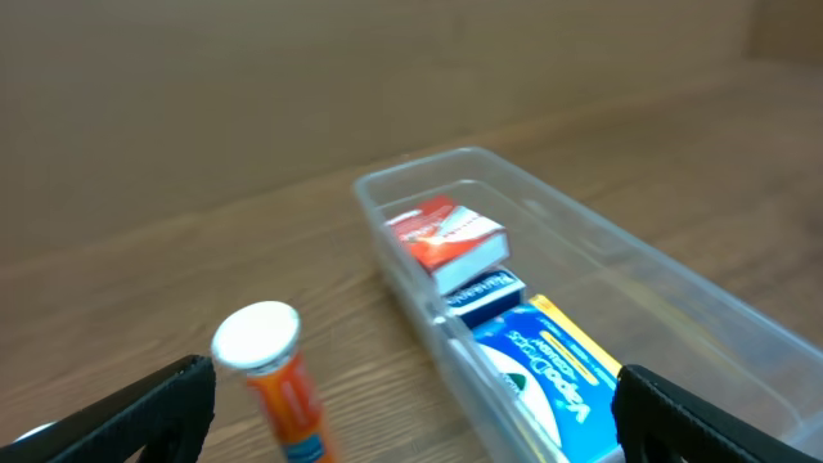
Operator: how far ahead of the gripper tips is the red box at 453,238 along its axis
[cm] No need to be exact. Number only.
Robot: 21
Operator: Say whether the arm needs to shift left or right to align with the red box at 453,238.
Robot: right
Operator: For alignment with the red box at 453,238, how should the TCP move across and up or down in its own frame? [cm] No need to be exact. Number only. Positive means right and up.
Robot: (3, -7)
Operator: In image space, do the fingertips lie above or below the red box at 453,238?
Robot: below
